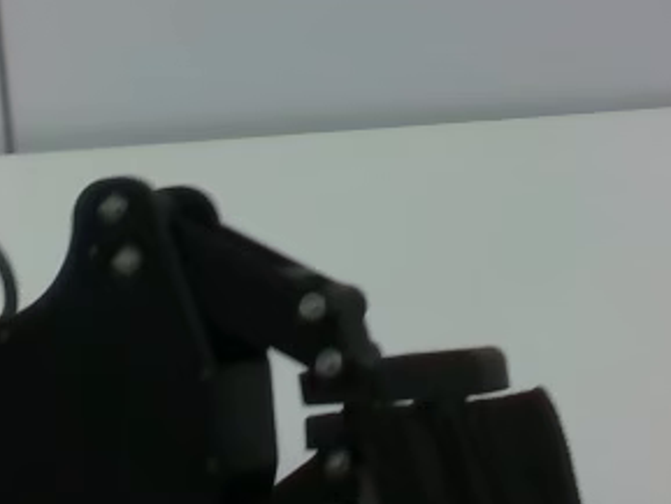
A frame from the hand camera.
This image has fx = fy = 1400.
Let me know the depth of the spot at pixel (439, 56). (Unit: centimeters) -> 71.0 centimeters
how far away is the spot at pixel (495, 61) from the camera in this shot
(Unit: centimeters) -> 71.9 centimeters
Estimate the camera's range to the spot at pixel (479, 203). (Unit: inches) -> 25.5 inches
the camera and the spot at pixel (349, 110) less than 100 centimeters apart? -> yes
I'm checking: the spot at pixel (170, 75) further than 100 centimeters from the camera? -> no
